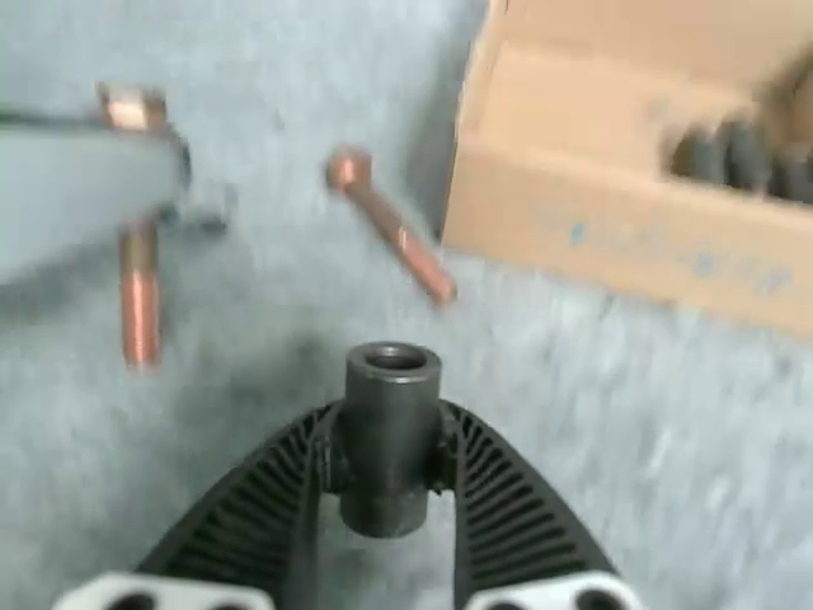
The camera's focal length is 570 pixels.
How long is the black sleeve in actual size, in mm? Tell me briefly.
Answer:
The longest side of the black sleeve is approximately 39mm.
For my lab report, what is the width of the black sleeve, in mm? Use a full sentence.
Answer:
A grasp on the black sleeve requires a jaw opening of about 21mm.
Which is farther away in this picture, the held bolt or the black sleeve? Use a full sentence.
Answer:
Out of the held bolt and the black sleeve, the one further from the camera is the held bolt.
